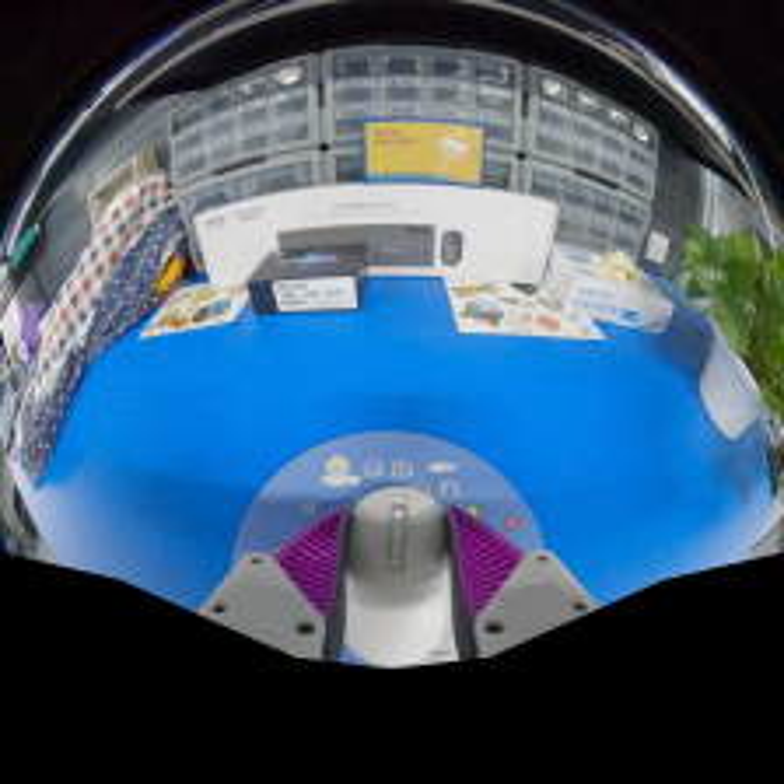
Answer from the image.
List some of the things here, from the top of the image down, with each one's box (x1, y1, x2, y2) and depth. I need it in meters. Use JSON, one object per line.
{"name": "yellow box", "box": [364, 119, 486, 186], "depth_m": 0.285}
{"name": "clear plastic drawer cabinet", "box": [522, 161, 651, 259], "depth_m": 0.368}
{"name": "white keyboard box", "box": [196, 186, 556, 287], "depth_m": 0.359}
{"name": "black box", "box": [248, 245, 368, 315], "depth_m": 0.331}
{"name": "white tissue box", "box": [542, 245, 676, 332], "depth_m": 0.329}
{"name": "sticker sheet", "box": [444, 280, 606, 340], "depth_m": 0.365}
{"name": "sticker sheet", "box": [140, 284, 248, 340], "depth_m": 0.399}
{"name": "round mouse pad", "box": [231, 430, 542, 564], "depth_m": 0.214}

